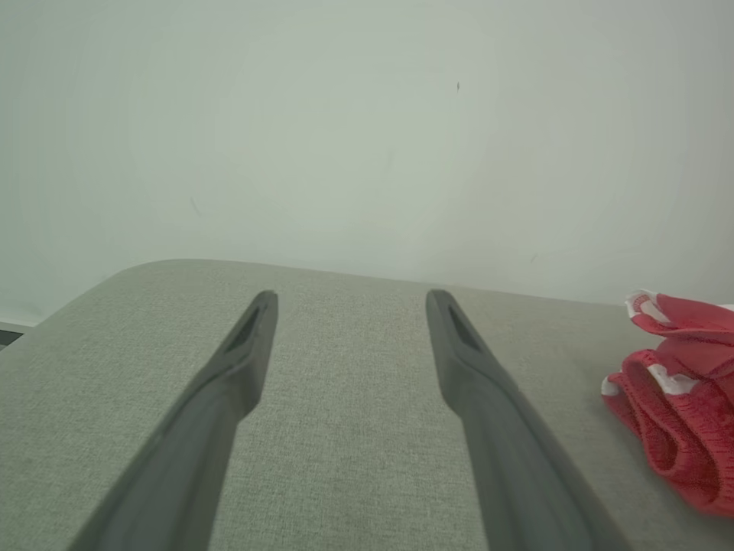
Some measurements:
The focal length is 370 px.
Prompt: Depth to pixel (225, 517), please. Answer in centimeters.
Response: 18 centimeters

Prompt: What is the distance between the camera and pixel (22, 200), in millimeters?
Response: 634 millimeters

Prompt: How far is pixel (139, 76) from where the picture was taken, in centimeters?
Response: 56 centimeters

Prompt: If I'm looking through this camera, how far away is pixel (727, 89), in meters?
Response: 0.55 meters

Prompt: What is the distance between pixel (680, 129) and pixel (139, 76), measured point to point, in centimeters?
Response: 84 centimeters

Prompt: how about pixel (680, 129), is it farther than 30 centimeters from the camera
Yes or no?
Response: Yes

